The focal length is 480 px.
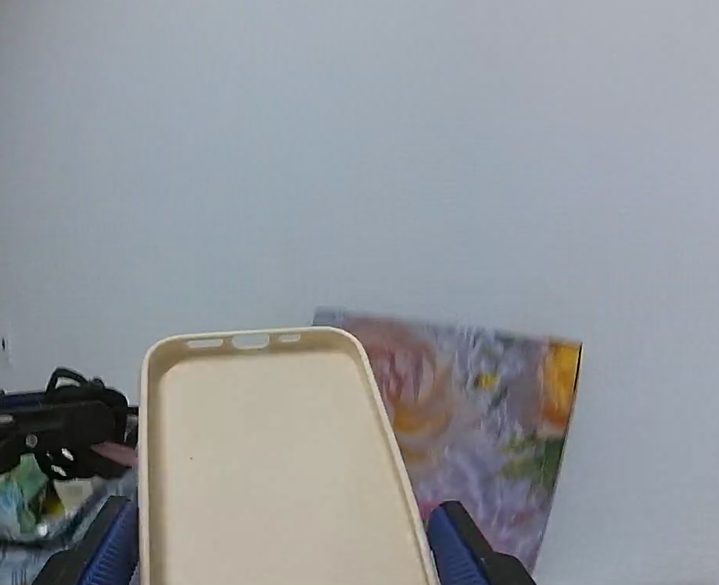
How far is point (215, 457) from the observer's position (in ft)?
0.382

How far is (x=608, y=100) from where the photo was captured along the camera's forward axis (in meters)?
0.421

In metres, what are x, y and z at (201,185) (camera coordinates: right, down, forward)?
(-0.214, -0.155, 0.636)

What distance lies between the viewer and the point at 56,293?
800 millimetres

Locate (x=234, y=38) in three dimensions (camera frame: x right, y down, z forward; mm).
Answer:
(-163, -381, 618)

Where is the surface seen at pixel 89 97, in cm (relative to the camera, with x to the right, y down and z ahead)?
(-48.9, -40.0, 76.3)

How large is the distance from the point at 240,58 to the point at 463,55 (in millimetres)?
312

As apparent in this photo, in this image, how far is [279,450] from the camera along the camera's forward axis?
12.2cm

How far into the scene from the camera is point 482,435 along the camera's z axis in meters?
0.432

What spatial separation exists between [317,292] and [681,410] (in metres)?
0.421

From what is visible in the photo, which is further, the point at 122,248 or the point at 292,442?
the point at 122,248

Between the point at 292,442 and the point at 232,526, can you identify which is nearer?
the point at 232,526

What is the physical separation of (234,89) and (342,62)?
165 millimetres

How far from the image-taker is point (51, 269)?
0.809 m

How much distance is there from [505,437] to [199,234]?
47.0cm

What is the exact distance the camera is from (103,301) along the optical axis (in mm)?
729

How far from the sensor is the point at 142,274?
2.252ft

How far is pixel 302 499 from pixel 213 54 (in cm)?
69.5

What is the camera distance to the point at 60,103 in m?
0.814

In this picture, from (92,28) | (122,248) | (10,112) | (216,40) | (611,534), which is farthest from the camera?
(10,112)

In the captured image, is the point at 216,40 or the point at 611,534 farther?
the point at 216,40

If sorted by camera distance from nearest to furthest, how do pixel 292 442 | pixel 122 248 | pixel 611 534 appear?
pixel 292 442 → pixel 611 534 → pixel 122 248

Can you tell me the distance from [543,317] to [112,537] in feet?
1.440
